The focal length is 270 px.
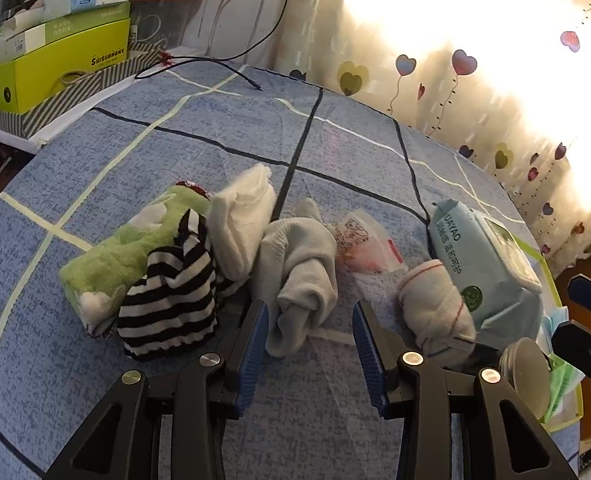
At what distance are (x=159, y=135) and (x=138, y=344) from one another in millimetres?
215

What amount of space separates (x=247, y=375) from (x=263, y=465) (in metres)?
0.081

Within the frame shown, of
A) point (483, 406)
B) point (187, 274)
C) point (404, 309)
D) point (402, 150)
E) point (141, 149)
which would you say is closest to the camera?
point (483, 406)

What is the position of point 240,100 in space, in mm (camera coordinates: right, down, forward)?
(-78, -194, 334)

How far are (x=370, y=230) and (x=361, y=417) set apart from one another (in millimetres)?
119

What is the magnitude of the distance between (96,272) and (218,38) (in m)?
0.646

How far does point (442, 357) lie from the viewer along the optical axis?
0.153 m

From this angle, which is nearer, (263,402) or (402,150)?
(263,402)

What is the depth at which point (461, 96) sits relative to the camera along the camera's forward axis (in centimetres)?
48.5

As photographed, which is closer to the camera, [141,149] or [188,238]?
[188,238]

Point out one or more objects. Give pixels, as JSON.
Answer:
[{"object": "black cable", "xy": [210, 59]}]

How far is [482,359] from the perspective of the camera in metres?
0.167

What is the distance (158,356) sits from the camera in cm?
11.3

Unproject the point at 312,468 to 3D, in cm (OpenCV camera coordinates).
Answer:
(0.8, 12.6, 10.9)

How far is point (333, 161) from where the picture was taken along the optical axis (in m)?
0.300

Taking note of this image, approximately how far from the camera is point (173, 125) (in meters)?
0.255

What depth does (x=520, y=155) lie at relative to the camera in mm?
506

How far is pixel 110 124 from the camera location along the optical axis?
0.227 meters
